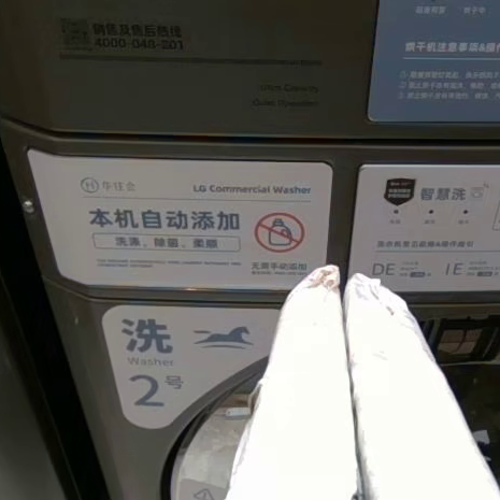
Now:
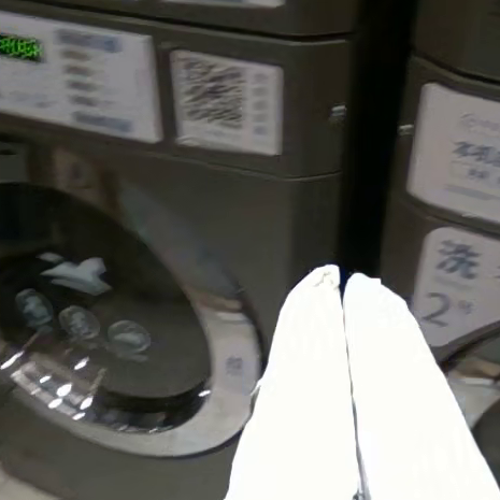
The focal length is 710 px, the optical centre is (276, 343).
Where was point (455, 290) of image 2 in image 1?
[157, 368]
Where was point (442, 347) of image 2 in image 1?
[169, 427]
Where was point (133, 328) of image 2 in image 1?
out of view
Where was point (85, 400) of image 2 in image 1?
out of view
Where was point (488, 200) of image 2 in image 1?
[152, 267]
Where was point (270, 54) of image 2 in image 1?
out of view
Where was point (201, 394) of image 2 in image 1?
out of view
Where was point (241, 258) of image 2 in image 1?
out of view
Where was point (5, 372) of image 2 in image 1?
out of view
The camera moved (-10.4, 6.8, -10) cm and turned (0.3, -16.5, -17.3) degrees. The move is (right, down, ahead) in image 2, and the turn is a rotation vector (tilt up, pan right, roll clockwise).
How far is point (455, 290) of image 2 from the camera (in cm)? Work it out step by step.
Same point in image 1: (157, 368)
Lens distortion: small
With the camera's turn undone = (157, 368) rotated by (-0.3, 16.5, 17.3) degrees = (357, 366)
Parallax in x = 357 - 455 = -98 px
Pixels from centre = 357 - 276 = 81 px
Depth = (focal length * move right - pixels from centre * move ahead) / parallax = (710 * (-10.4) - 81 * (-10)) / (-98) = (-7384 - (-810)) / (-98) = -6574 / (-98) = 67.1 cm
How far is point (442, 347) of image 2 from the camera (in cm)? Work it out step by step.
Same point in image 1: (169, 427)
Lens distortion: small
With the camera's turn undone = (169, 427) rotated by (-0.3, 16.5, 17.3) degrees = (351, 425)
Parallax in x = 351 - 442 = -91 px
Pixels from centre = 351 - 276 = 75 px
Depth = (focal length * move right - pixels from centre * move ahead) / parallax = (710 * (-10.4) - 75 * (-10)) / (-91) = (-7384 - (-750)) / (-91) = -6634 / (-91) = 72.9 cm
